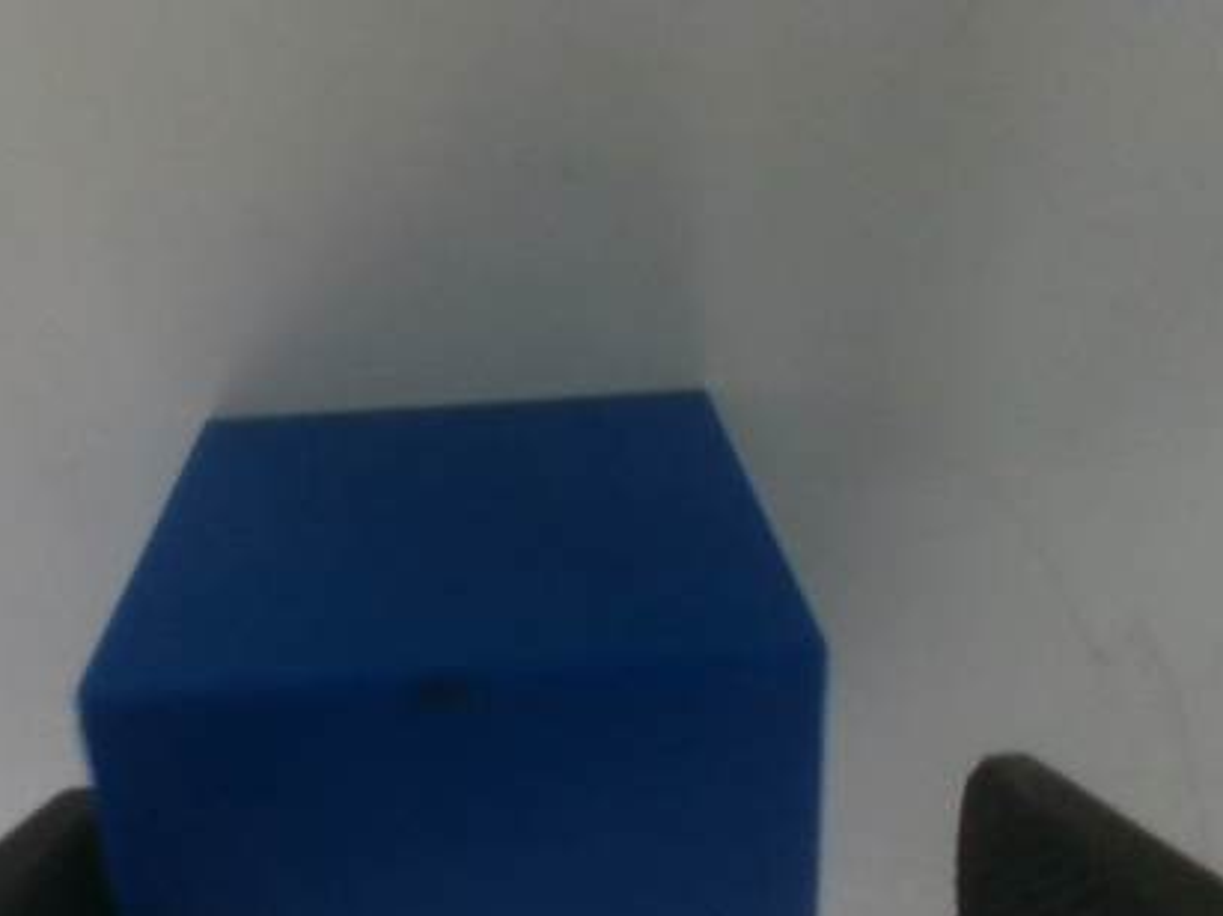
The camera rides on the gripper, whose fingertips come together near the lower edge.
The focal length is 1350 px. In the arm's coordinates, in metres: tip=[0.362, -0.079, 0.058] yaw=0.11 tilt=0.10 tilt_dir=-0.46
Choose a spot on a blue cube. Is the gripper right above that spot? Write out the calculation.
Blue cube: at (453, 715)
Spot straight below the gripper: (557, 884)
Error right in the picture ~ -0.008 m
Error up in the picture ~ 0.027 m
Picture right, in the arm's axes = (cos(yaw), sin(yaw)) = (cos(0.11), sin(0.11)) = (0.994, 0.110)
Picture up, in the arm's axes = (-sin(yaw), cos(yaw)) = (-0.110, 0.994)
Move = error right * picture right + error up * picture up = -0.008 * (0.994, 0.110) + 0.027 * (-0.110, 0.994) = (-0.011, 0.026) m
Target = tip + move = (0.362, -0.079) + (-0.011, 0.026) = (0.351, -0.053) m
Distance to move = sqrt((-0.011)**2 + 0.026**2) = 0.028 m
Lined up (within 0.02 m)? 0.028 >= 0.02, so no
